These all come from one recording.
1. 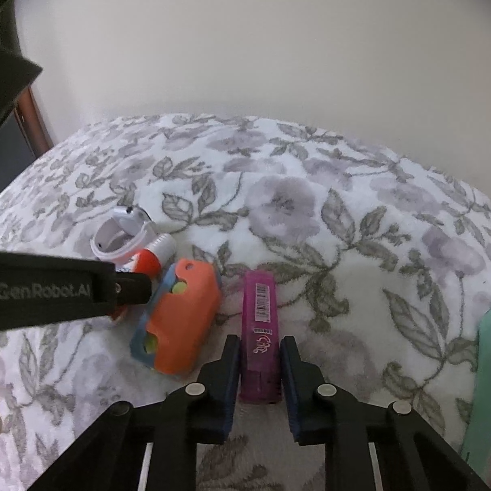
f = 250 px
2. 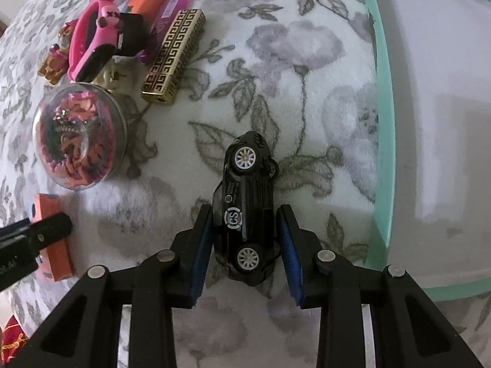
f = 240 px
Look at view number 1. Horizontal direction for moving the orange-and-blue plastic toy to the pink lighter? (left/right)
right
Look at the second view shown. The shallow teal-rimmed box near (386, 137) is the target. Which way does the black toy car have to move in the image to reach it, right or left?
right
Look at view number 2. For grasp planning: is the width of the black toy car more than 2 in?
no
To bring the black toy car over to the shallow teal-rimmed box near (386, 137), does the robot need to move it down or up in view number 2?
up
